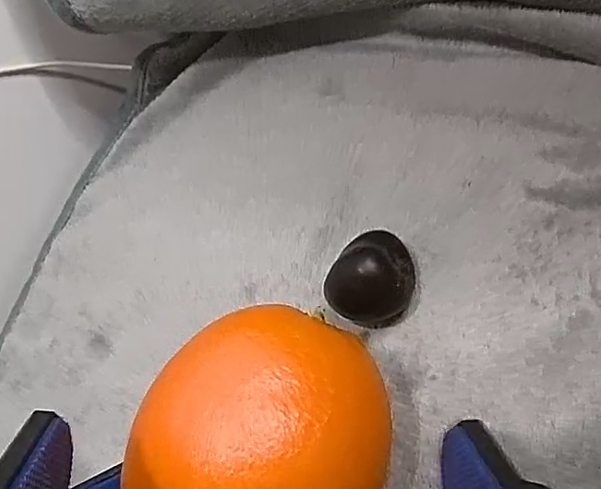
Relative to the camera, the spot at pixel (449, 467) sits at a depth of 4 in.
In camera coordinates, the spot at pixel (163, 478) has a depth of 5 in.
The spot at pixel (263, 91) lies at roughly 10 in from the camera.
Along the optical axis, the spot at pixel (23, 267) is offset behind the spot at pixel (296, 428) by 7 in.
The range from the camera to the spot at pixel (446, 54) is 8 in.
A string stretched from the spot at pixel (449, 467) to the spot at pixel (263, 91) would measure 7 in.
